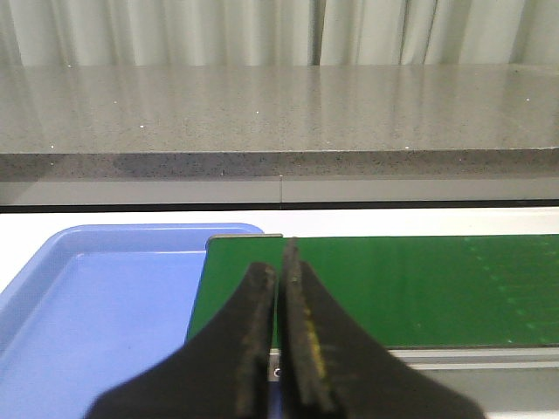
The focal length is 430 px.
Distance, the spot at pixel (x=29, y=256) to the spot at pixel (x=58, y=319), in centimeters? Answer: It comes to 13.7 cm.
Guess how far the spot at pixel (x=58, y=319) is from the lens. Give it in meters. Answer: Around 0.440 m.
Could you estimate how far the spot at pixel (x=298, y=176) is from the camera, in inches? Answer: About 24.1 in from the camera.
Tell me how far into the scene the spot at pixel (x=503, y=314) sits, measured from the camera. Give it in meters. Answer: Somewhere near 0.345 m.
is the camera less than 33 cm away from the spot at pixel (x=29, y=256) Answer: no
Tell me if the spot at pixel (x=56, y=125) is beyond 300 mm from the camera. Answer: yes
